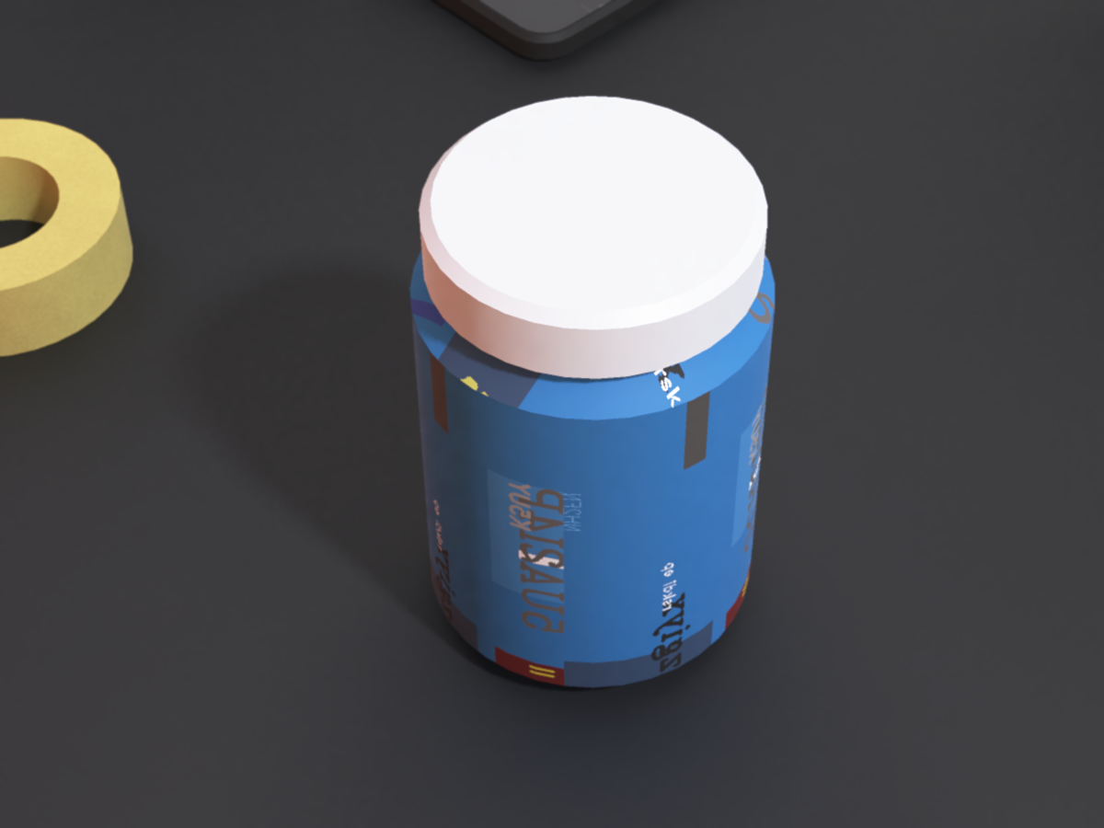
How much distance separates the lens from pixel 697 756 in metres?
0.400

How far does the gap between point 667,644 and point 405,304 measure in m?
0.120

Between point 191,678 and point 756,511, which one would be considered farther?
point 756,511

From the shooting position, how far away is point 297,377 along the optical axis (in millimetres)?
468

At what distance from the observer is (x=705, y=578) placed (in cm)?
39.2

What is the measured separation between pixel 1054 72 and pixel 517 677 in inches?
8.92

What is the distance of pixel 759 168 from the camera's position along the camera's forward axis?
514mm

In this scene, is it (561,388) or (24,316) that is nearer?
(561,388)

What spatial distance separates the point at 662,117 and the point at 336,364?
0.125 m

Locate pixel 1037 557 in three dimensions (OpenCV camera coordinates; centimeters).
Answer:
(9.7, 2.9, 43.2)

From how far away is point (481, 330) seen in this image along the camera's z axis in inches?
13.72

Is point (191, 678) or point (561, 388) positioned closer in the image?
point (561, 388)

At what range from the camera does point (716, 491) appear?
376 millimetres

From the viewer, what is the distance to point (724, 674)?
1.354ft

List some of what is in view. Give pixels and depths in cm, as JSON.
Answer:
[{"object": "jar", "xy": [592, 385], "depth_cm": 35.0}]

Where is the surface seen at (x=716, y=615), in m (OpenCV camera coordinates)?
(0.031, 0.038, 0.405)

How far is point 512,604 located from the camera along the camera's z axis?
1.284 ft

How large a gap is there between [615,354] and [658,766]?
9.3 centimetres
